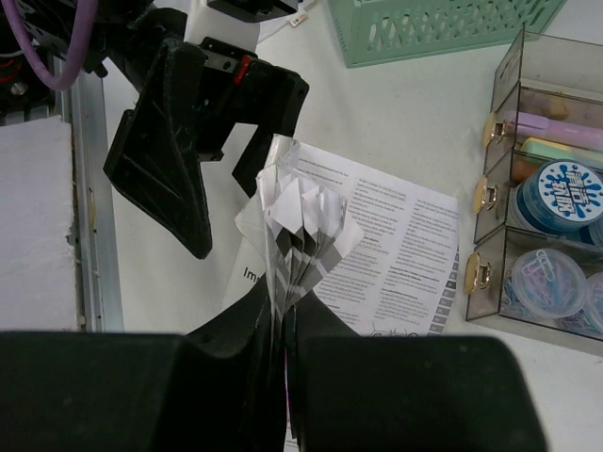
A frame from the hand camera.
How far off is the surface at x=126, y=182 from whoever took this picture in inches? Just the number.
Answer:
9.1
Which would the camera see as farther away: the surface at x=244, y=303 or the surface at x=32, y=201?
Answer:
surface at x=32, y=201
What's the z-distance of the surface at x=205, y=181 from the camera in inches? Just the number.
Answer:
16.2
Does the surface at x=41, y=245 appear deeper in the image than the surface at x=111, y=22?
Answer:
Yes.
